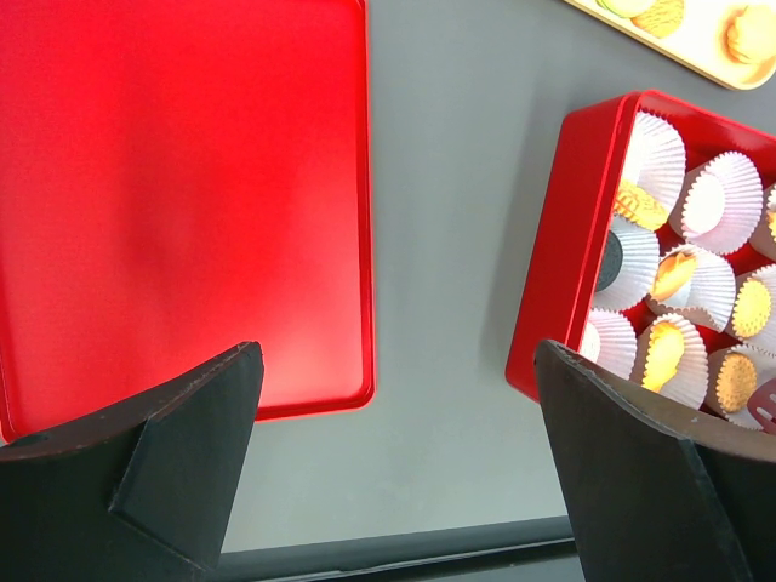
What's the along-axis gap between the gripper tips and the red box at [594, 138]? That'd be 0.177 metres.
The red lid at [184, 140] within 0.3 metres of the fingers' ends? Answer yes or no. Yes.
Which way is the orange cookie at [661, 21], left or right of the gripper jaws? Right for the orange cookie at [661, 21].
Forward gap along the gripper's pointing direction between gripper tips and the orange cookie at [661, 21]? The orange cookie at [661, 21]: 0.272 metres.
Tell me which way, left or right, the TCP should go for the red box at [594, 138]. Right, that's it.
